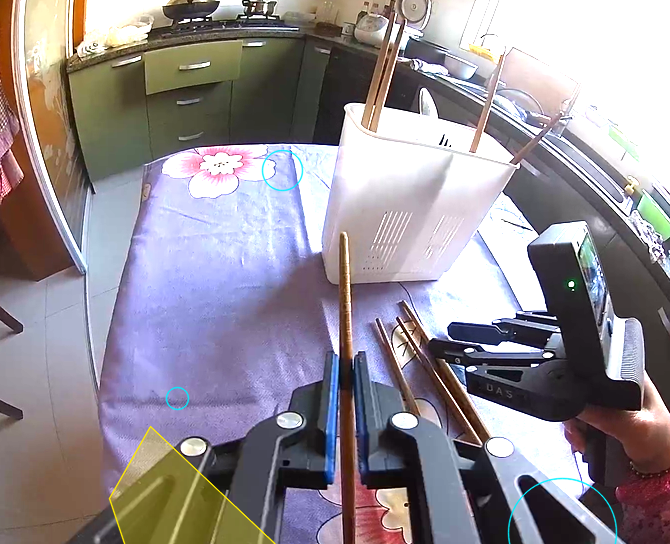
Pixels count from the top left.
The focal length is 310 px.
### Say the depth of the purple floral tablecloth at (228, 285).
Approximately 27 cm

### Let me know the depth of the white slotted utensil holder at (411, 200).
Approximately 22 cm

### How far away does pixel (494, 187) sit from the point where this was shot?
Approximately 22 cm

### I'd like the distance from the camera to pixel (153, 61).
Approximately 94 cm

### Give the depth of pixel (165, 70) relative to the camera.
Approximately 101 cm

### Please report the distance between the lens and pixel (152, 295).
Approximately 25 cm

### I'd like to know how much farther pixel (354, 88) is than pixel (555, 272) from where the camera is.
Approximately 105 cm

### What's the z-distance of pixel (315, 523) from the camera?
Approximately 16 cm

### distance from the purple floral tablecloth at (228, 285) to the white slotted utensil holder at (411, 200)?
Approximately 18 cm

